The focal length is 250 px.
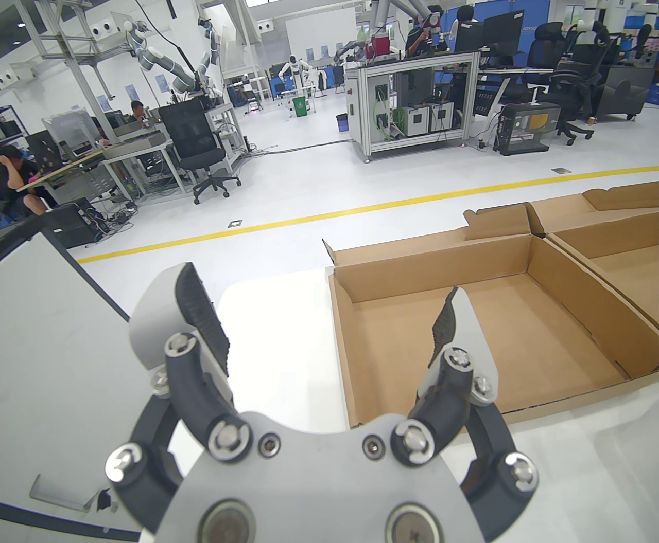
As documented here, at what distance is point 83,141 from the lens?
2.878m

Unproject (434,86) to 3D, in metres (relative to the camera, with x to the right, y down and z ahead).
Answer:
(1.514, -2.516, 3.145)

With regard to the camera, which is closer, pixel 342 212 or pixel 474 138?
pixel 342 212

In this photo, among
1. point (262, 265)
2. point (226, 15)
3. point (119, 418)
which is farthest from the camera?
point (226, 15)

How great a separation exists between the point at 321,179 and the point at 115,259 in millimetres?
2168

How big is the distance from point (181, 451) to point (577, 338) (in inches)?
19.36

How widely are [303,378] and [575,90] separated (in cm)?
409.3

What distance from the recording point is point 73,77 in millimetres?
2943

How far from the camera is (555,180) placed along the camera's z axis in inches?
75.88

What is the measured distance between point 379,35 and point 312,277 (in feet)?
10.468

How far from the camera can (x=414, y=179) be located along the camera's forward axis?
2325 mm

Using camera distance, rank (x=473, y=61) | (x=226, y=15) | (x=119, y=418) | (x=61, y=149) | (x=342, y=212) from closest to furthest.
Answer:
(x=119, y=418) < (x=342, y=212) < (x=473, y=61) < (x=61, y=149) < (x=226, y=15)

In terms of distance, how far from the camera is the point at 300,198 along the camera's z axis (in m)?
2.421

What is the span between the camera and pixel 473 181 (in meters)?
2.114

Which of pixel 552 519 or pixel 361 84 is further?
pixel 361 84

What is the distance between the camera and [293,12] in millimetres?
4735

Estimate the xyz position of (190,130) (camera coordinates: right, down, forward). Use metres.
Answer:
(-1.453, -1.599, 2.644)

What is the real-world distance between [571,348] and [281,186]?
2.788m

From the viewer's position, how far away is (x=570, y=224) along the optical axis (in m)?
0.362

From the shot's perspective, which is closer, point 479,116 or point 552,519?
point 552,519

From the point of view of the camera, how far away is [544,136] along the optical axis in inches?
97.52

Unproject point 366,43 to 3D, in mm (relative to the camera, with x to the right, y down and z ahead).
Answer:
(497, -2532, 2550)

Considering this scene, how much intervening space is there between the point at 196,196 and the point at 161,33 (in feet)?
7.764
